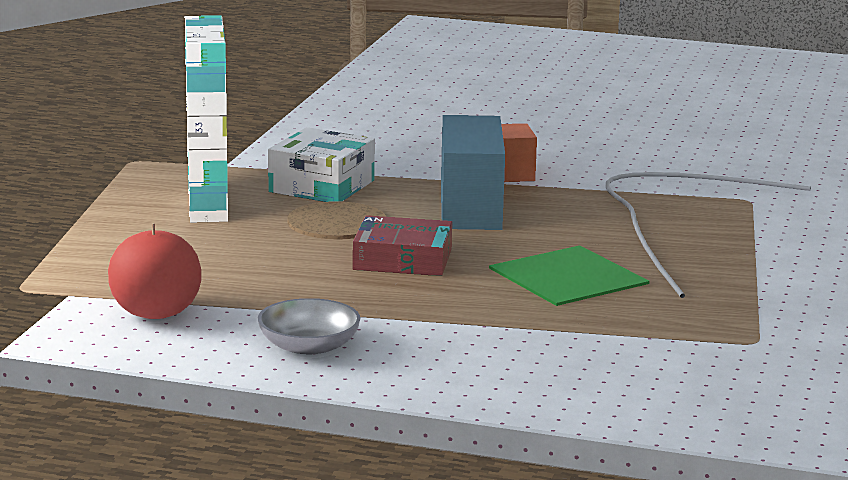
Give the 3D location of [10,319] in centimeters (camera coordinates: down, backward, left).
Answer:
(14.3, -360.9, 74.2)

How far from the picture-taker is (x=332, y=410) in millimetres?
1573

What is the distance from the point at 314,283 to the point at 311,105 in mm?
552

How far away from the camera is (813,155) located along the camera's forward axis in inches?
85.83

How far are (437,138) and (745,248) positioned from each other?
436 mm

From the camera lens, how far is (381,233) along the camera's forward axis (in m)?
1.841

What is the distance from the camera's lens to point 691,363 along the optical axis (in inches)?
65.12

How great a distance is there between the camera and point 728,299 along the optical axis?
1.785 m

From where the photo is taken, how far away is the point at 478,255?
187.5 centimetres

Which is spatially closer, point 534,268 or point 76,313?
point 76,313

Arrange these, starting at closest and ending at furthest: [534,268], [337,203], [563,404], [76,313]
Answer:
[563,404] → [76,313] → [534,268] → [337,203]

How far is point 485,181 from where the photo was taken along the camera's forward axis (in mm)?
1922

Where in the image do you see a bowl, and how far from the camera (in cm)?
(309, 324), 169.7 cm

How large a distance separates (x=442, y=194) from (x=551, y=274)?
0.175 m

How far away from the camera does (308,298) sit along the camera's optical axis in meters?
1.703

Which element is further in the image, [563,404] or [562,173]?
[562,173]

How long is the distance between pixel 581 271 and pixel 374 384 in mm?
307

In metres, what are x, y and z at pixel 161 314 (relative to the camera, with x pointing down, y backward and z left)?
(0.063, -1.695, 0.221)
